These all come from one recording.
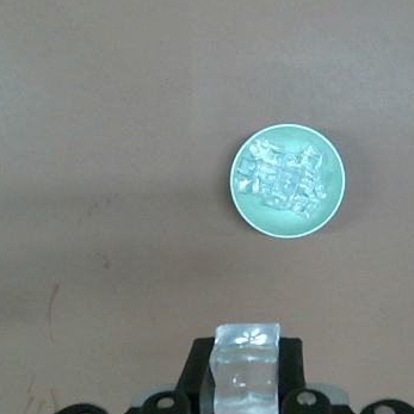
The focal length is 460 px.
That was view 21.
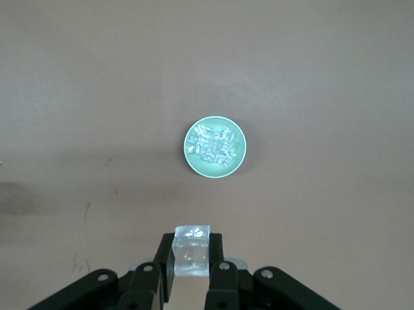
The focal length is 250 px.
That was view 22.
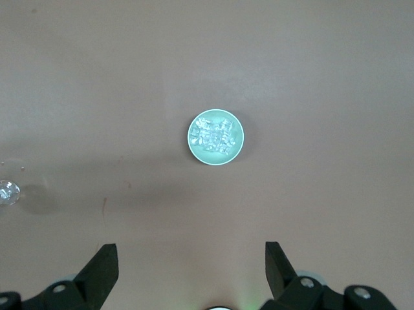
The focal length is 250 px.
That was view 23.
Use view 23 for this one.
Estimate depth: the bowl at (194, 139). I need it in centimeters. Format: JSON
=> {"estimate_cm": 62.3}
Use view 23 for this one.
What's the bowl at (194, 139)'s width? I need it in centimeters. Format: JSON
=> {"estimate_cm": 13.9}
